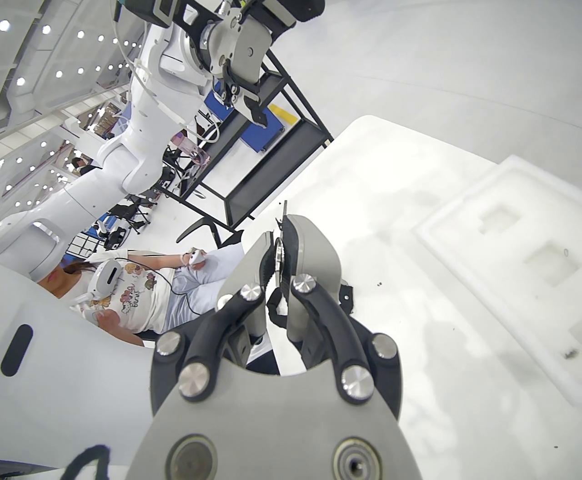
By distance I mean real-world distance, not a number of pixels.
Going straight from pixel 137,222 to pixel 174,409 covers 476.5 cm.
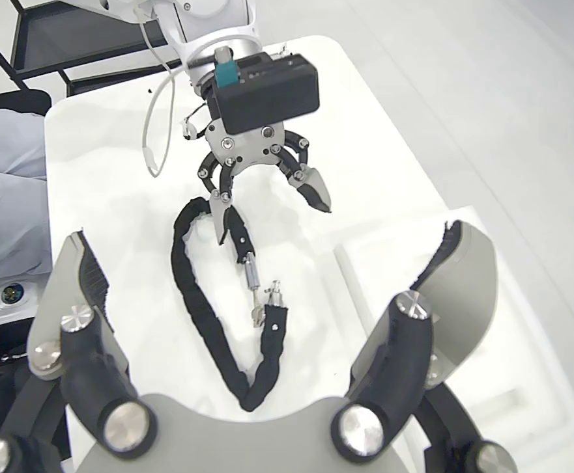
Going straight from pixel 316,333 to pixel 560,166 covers 149.0 cm.
